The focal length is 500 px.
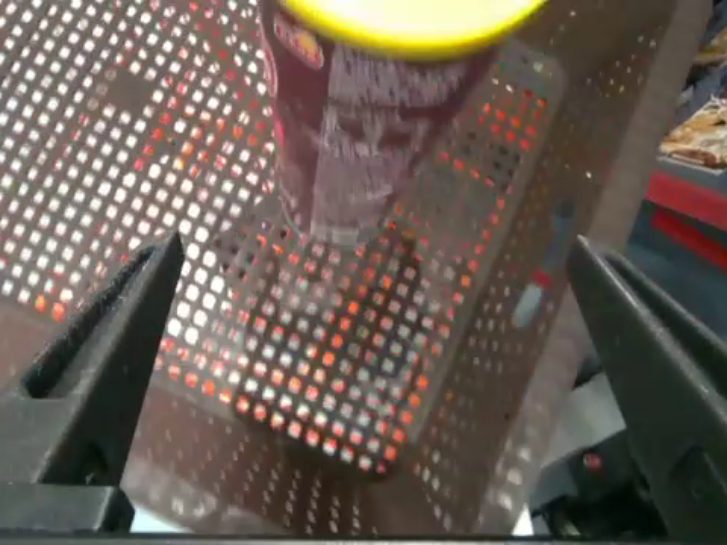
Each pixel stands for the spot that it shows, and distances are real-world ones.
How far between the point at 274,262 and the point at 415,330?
0.096m

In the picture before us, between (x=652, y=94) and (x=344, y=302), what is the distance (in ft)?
0.639

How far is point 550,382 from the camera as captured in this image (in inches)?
8.82

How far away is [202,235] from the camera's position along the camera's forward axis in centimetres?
29.3

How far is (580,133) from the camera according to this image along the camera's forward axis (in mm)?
289

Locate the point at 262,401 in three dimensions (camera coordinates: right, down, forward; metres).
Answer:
(-0.059, 0.075, 0.281)

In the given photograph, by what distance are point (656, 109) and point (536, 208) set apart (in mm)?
75

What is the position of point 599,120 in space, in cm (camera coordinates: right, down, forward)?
(12.9, -8.4, 28.0)

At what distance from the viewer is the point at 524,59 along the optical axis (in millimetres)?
331

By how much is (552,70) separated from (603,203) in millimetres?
134

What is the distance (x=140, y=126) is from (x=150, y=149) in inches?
0.66

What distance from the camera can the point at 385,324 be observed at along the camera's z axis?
30.4 centimetres

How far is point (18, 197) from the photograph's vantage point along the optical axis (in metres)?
0.283

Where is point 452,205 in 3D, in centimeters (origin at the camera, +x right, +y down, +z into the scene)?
(5.5, -4.2, 31.6)

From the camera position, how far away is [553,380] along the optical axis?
22.4 centimetres

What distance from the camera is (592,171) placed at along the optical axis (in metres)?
0.260

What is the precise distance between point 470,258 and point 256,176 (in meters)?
0.143

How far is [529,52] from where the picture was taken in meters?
0.332
